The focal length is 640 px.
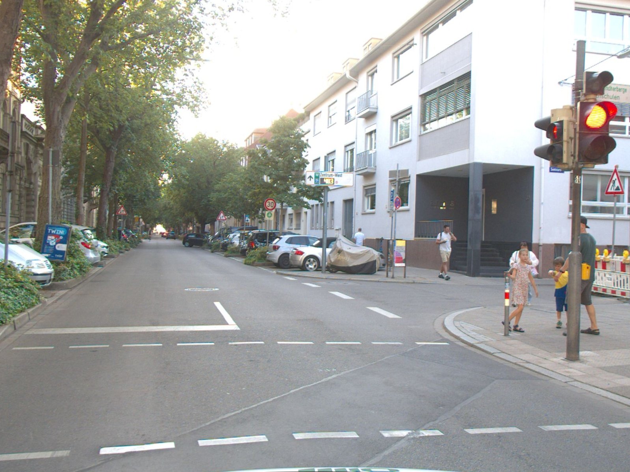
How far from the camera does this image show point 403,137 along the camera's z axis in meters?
31.0

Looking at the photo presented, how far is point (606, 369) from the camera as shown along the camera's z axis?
24.9 feet

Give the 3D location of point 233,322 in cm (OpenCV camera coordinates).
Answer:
(-135, 137, 1052)

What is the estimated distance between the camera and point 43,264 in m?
13.5

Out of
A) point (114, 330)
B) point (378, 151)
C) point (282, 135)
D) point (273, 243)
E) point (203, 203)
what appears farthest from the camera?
point (203, 203)

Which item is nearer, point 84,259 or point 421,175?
point 84,259

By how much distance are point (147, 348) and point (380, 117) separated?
26.9 metres

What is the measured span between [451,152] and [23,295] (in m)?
18.6

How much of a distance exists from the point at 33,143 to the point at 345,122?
21.1m

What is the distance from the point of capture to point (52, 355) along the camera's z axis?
768 centimetres

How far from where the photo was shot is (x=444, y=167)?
85.1ft

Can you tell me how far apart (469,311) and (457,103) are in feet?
47.9

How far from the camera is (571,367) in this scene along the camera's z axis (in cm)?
773

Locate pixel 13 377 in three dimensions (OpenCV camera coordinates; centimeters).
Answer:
(-314, 141, 665)

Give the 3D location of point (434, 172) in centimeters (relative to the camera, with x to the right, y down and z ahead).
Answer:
(523, -264, 2771)

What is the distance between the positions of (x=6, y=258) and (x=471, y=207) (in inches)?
651

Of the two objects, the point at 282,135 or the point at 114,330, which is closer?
the point at 114,330

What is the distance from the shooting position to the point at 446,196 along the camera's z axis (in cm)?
2897

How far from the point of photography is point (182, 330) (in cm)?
953

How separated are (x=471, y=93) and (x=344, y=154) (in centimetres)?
1685

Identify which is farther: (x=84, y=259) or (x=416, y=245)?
(x=416, y=245)

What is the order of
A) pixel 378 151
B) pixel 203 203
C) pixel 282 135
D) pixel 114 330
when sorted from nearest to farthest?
pixel 114 330 < pixel 282 135 < pixel 378 151 < pixel 203 203

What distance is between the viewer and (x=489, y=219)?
2721 cm
